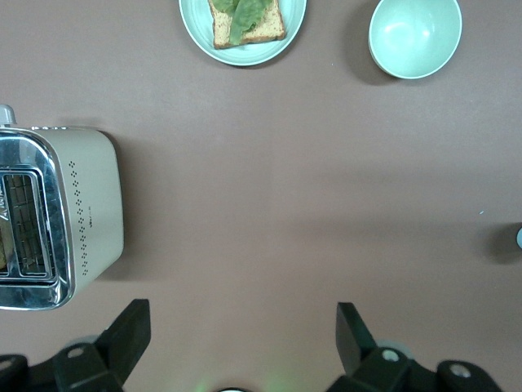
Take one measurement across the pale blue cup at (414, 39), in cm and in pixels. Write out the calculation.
True size ≈ 13.1 cm
Edge pixels: (369, 39), (459, 39)
Apparent size = 459 - 369 = 90 px
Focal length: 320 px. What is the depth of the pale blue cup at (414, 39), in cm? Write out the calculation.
Depth = focal length * true size / apparent size = 320 * 13.1 / 90 = 46.6 cm
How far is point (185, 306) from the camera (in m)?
0.63
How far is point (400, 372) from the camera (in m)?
0.10
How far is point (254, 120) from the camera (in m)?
0.55
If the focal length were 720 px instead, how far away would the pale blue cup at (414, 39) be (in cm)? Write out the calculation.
Depth = focal length * true size / apparent size = 720 * 13.1 / 90 = 104.8 cm
